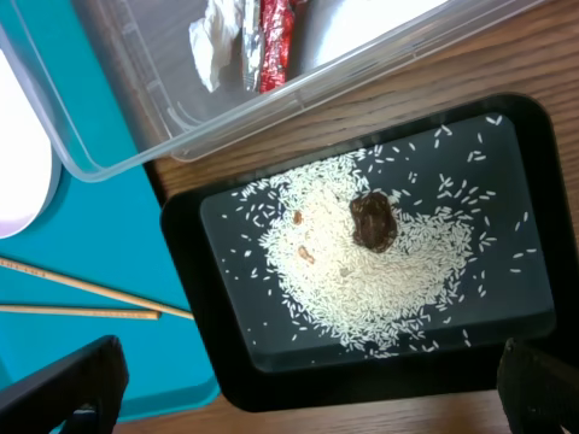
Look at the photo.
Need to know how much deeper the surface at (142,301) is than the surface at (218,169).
About 49 millimetres
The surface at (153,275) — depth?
About 368 millimetres
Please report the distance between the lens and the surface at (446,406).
About 309 millimetres
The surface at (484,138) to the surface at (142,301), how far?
About 322 millimetres
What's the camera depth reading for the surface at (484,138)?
About 256 millimetres
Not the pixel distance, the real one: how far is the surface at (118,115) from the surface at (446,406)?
About 363 millimetres
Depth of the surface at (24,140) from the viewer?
About 372 millimetres
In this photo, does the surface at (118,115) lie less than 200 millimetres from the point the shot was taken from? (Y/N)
N
